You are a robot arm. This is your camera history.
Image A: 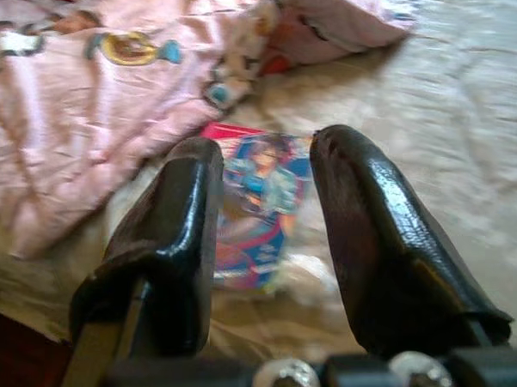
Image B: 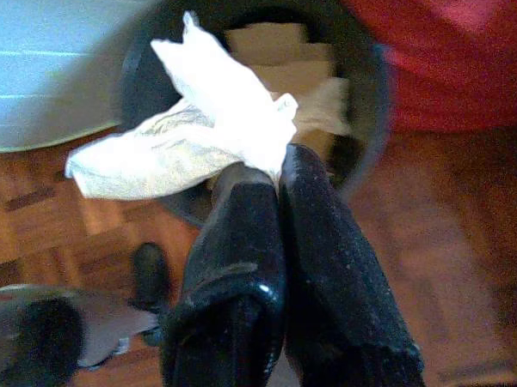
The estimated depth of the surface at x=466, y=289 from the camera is 63.2 cm.
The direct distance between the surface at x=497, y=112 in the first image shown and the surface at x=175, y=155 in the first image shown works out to 54.1 cm.
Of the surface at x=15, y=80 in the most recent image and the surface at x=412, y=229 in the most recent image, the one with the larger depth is the surface at x=412, y=229 in the most recent image.
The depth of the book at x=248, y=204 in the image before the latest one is 35.4 cm.
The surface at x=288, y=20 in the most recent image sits 44.3 cm from the camera.
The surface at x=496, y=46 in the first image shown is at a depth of 60.0 cm.
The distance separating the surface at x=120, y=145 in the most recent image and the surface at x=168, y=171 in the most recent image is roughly 1.7 cm.
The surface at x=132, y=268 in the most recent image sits 68.5 cm from the camera.
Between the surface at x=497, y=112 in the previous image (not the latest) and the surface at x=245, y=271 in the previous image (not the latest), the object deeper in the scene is the surface at x=497, y=112 in the previous image (not the latest).
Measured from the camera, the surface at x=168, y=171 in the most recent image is 9.4 cm away.
